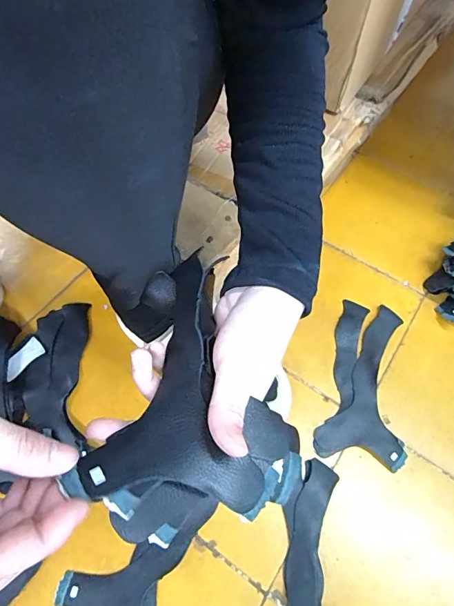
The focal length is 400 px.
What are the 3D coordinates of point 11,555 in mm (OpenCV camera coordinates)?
(-84, 99, 156)

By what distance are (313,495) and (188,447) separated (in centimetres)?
26.4

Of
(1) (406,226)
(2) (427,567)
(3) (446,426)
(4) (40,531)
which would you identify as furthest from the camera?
(1) (406,226)

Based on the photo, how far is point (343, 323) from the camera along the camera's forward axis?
0.518 metres

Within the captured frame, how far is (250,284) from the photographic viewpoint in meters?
0.259

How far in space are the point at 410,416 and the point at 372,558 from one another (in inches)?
6.03

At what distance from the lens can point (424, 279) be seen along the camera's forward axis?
0.543 meters

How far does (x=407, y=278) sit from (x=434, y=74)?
1.599ft

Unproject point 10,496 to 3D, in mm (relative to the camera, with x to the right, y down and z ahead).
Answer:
(-110, 99, 204)

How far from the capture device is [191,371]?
23.9cm

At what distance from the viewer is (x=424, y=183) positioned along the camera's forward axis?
0.626 m

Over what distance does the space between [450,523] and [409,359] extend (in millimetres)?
178

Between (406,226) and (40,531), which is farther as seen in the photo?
(406,226)

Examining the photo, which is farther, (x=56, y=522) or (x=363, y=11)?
(x=363, y=11)

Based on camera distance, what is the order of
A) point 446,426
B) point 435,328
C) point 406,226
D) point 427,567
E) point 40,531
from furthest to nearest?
point 406,226 → point 435,328 → point 446,426 → point 427,567 → point 40,531

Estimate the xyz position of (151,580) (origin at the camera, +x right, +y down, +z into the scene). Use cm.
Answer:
(-7.1, 26.2, 37.7)

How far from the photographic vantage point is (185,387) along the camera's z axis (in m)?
0.234

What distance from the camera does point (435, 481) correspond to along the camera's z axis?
0.429 m

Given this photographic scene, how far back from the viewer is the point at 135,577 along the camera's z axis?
37.7cm

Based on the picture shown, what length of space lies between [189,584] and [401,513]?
0.739 ft

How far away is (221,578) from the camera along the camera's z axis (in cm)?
38.3

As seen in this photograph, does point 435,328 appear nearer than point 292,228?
No

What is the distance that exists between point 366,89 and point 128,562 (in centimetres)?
64.4
